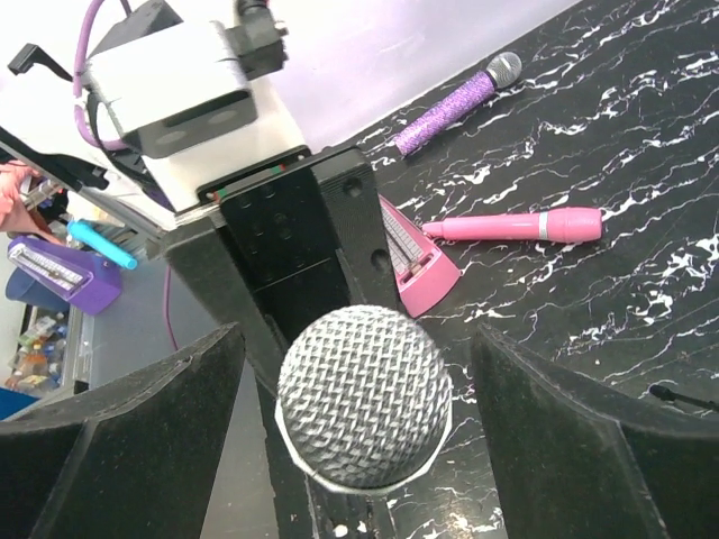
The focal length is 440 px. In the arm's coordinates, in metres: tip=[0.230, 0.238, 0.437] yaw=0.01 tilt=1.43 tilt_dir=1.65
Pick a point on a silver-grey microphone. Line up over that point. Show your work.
Silver-grey microphone: at (363, 414)
Where the gripper would land: (519, 475)
Gap right in the image ≈ 0.020 m, after correcting for the viewing angle (in raw pixels, the point is left of the landing spot)
Gap up in the image ≈ -0.037 m, after correcting for the viewing angle (in raw pixels, the point is above the landing spot)
Image right, in the arm's axes = (cos(yaw), sin(yaw)) = (cos(0.01), sin(0.01)) = (1.000, 0.010)
Image up, in the arm's axes = (-sin(yaw), cos(yaw)) = (-0.010, 1.000)
Move = gap right × image right + gap up × image up = 0.020 × (1.000, 0.010) + (-0.037) × (-0.010, 1.000) = (0.020, -0.037) m
Goal = tip + move = (0.230, 0.238) + (0.020, -0.037) = (0.250, 0.201) m
Length of the move = √(0.020² + (-0.037)²) = 0.042 m
Lined up before the move (within 0.02 m)? 0.042 ≥ 0.02, so no
